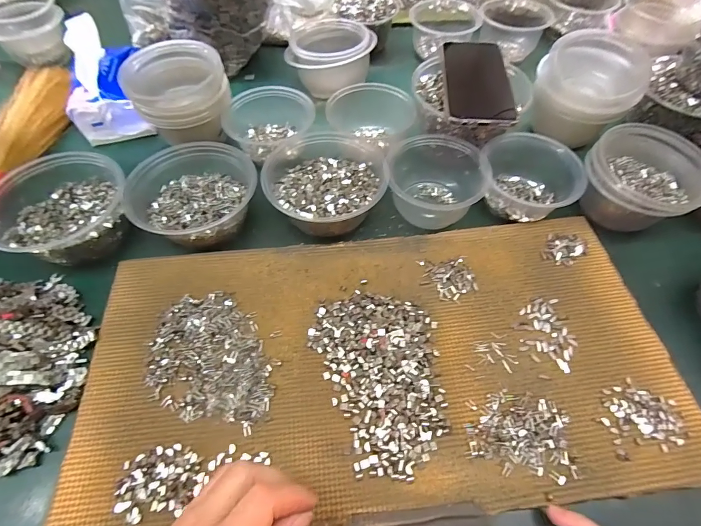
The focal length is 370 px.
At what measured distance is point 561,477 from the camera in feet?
0.933

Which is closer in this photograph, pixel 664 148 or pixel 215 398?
pixel 215 398

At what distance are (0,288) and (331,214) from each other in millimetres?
338

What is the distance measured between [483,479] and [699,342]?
273mm

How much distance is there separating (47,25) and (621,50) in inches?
32.53

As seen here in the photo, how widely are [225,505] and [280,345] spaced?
0.147 m

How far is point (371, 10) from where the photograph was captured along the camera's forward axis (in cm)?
57.6

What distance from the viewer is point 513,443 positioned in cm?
29.6

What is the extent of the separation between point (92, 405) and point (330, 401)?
0.204m

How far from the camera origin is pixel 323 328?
35.0cm

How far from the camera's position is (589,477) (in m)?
0.287

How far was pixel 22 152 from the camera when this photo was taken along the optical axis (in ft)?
1.524

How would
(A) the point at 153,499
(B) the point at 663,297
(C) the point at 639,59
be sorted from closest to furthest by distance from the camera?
(A) the point at 153,499, (B) the point at 663,297, (C) the point at 639,59

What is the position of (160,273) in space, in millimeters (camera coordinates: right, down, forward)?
(-203, 12, 392)

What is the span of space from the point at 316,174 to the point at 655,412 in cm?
39.4

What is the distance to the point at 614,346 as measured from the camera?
0.347 meters

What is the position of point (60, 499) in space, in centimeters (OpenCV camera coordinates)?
(-21.9, 17.9, 27.7)

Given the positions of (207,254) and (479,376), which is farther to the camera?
(207,254)

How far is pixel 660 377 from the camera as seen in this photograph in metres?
0.328

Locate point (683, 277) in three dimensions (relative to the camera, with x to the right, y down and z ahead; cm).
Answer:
(35.4, 1.5, 39.0)

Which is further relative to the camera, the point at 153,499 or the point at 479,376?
the point at 479,376

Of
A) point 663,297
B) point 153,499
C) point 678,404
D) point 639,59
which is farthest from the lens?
point 639,59

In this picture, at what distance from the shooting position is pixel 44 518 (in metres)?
0.272
